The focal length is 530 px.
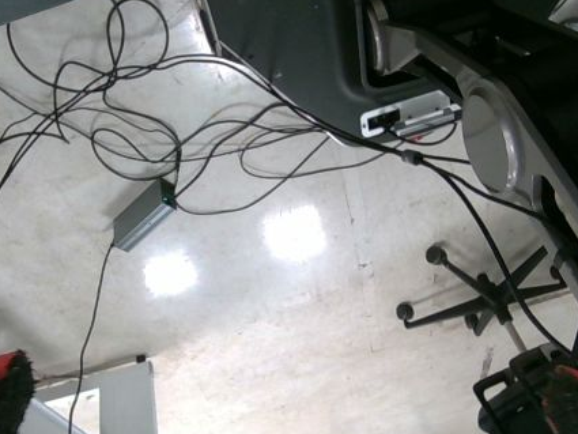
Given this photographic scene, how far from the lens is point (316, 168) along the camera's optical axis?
4.919 ft

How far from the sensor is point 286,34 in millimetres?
849

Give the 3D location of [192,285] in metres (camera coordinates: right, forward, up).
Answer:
(-0.325, 1.751, -0.229)

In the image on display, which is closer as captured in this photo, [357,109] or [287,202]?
[357,109]

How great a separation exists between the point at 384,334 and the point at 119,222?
135.1 cm

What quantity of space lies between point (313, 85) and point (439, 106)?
24.3cm

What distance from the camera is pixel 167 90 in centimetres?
121.1

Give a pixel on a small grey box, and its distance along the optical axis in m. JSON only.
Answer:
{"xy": [143, 215], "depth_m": 1.359}

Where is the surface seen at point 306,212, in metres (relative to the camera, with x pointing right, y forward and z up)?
(0.051, 1.627, 0.011)

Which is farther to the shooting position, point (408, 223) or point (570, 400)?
point (408, 223)

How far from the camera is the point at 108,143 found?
4.172ft

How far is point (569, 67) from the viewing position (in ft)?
1.605

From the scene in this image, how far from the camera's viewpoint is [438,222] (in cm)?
181.8

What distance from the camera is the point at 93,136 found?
1245 mm

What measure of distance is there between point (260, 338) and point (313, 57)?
1442 millimetres

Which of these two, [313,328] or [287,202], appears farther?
[313,328]

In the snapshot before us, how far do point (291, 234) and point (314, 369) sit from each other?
0.987 m

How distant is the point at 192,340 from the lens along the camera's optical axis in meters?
2.009
